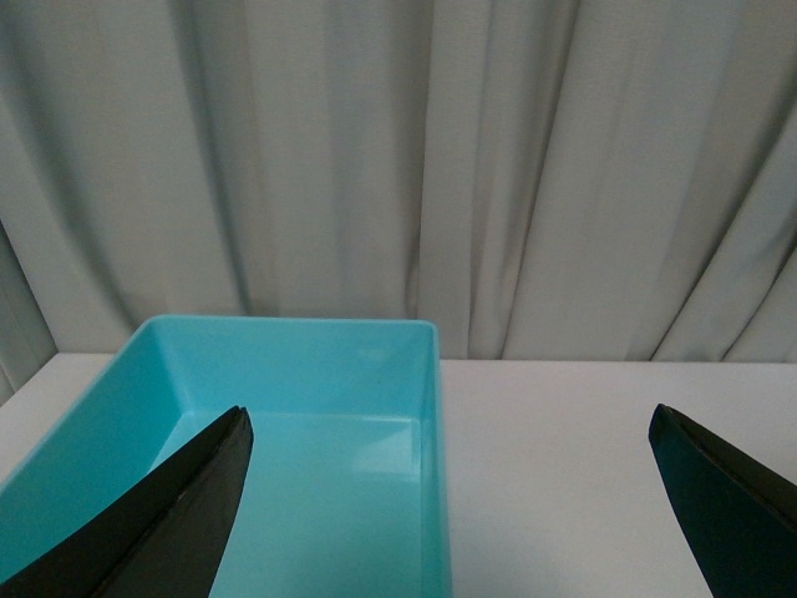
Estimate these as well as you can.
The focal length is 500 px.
- distance from fingertips to the teal box at <431, 374>: 27.7 centimeters
